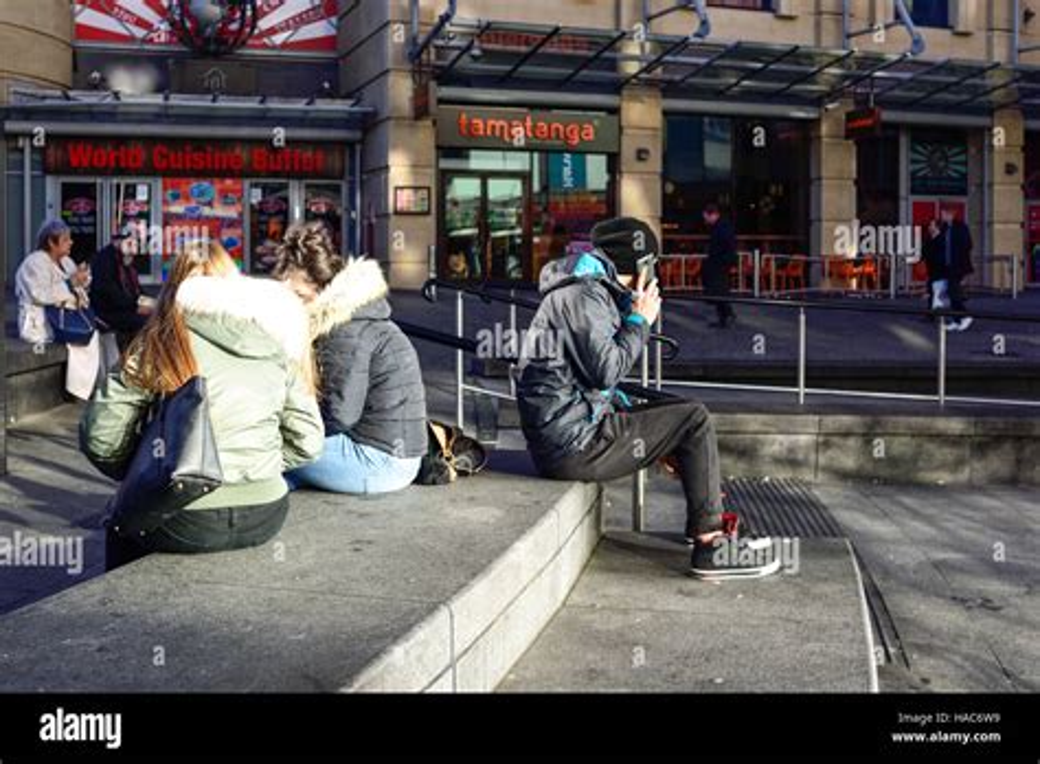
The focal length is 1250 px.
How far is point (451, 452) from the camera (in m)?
5.629
